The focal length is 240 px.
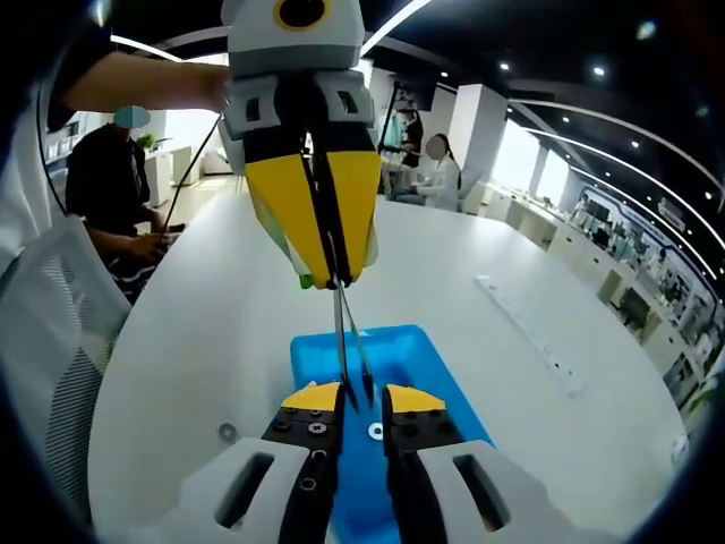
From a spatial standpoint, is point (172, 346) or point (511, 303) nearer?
point (172, 346)

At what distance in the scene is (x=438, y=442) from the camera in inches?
2.44

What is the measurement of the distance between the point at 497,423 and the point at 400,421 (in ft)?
0.644

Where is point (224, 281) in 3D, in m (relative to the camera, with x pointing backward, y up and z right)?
(-0.296, -0.006, -0.196)

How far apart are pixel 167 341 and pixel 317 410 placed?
22.8 cm

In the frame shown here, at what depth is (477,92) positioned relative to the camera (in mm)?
2719

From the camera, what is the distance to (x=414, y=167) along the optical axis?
2245mm

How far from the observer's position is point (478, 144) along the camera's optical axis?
10.582 feet

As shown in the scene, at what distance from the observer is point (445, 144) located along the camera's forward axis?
1.703 metres

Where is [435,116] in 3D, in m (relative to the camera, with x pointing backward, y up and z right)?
(-3.419, 2.851, 1.249)

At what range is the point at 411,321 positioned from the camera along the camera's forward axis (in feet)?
1.004

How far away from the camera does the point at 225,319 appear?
9.53 inches

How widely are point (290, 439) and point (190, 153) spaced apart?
4.100 m

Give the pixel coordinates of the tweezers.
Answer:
(341, 333)

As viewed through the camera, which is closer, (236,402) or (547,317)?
(236,402)

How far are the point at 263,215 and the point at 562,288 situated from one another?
75.6cm

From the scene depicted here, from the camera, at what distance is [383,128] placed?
62.00 inches

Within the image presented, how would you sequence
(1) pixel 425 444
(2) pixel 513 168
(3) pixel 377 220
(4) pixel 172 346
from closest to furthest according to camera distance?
(1) pixel 425 444, (4) pixel 172 346, (3) pixel 377 220, (2) pixel 513 168
